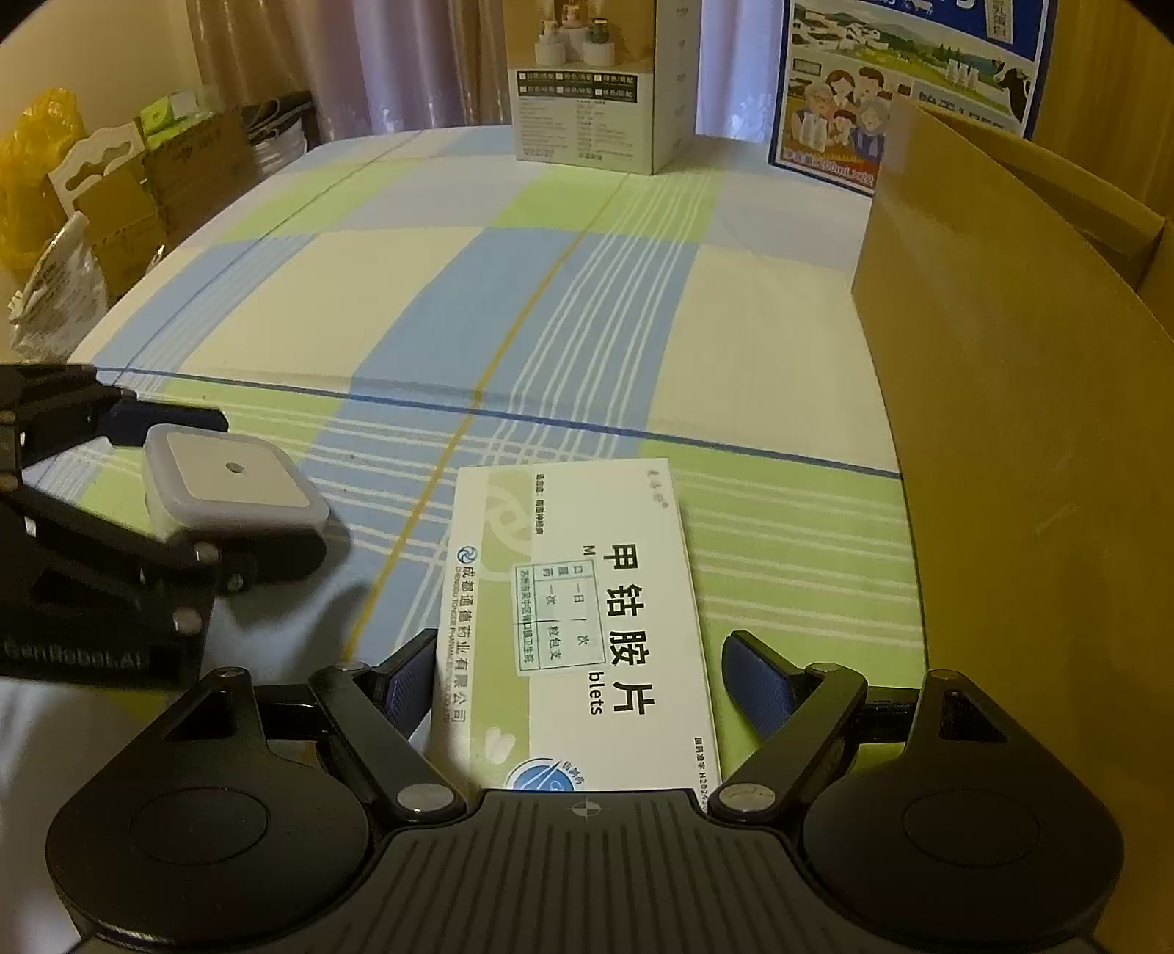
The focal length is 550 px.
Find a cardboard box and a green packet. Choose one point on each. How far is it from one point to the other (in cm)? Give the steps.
Cardboard box: at (601, 74), depth: about 33.4 cm
Green packet: at (569, 647), depth: about 12.8 cm
Gap in the image plane: about 37.5 cm
Depth gap = 33.4 - 12.8 = 20.6 cm
Total distance = sqrt(gap in the image plane^2 + depth gap^2) = sqrt(37.5^2 + 20.6^2) = 42.8 cm
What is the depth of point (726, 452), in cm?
21.4
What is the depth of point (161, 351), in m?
0.290
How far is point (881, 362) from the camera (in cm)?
23.1
